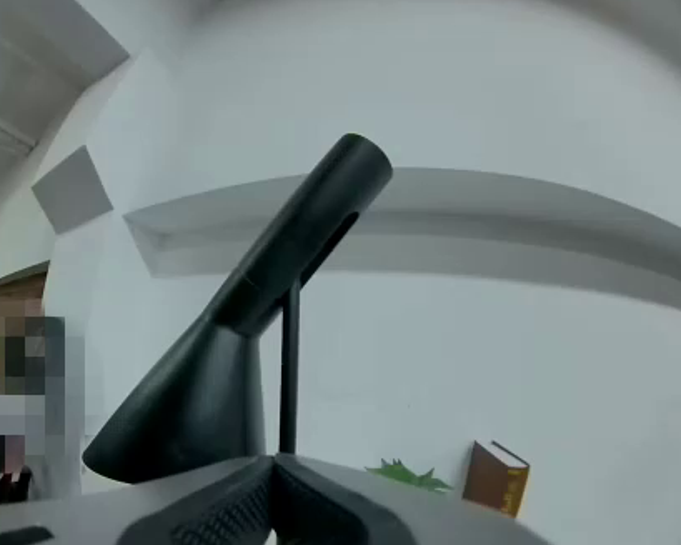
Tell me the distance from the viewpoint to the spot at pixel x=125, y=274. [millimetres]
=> 553 millimeters
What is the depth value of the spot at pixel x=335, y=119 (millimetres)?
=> 527 millimeters
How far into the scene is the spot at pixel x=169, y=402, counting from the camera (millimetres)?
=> 108 millimeters
